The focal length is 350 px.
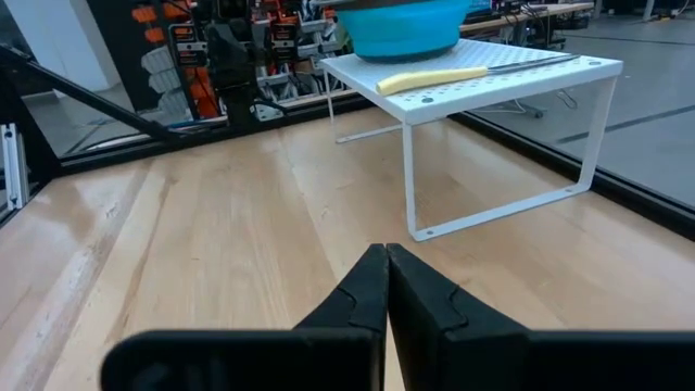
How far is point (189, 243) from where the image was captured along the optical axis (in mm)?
362

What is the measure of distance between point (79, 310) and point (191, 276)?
0.10 meters

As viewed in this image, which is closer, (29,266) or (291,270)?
(291,270)

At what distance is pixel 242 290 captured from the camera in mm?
297

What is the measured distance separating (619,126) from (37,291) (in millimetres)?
2672

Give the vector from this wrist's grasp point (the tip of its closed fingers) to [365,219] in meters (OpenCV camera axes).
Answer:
(0.006, 0.004, 0.251)

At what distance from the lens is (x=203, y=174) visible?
19.52 inches

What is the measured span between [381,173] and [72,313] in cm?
33.8

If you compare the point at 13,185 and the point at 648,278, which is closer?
the point at 648,278

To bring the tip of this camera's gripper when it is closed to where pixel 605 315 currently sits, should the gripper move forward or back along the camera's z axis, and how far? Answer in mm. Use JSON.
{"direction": "forward", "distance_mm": 126}

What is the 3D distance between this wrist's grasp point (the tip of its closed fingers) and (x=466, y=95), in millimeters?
227

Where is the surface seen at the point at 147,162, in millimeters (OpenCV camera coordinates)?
(-327, -57, 563)

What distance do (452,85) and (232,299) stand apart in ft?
0.89

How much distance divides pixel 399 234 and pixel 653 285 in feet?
0.64

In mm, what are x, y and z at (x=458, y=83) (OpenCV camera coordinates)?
(103, -107, 327)

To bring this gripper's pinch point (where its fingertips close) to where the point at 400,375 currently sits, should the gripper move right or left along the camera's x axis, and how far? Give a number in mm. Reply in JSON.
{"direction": "right", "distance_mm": 22}

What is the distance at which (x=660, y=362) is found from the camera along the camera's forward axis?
34 mm

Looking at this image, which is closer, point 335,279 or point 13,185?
point 335,279

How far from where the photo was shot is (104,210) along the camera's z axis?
444mm

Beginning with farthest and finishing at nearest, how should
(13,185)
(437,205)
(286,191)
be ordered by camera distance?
(13,185) > (286,191) > (437,205)

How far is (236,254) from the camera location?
0.34 m

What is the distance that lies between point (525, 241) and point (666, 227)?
0.12m

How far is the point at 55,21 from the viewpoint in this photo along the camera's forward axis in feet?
11.82

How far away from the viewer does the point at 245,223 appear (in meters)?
0.38

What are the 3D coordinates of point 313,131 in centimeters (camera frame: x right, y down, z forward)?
(-5.9, -10.8, 57.7)

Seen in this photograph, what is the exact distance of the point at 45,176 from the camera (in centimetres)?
60.8

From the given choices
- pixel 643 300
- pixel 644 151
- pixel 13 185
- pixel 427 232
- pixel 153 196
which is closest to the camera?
pixel 643 300
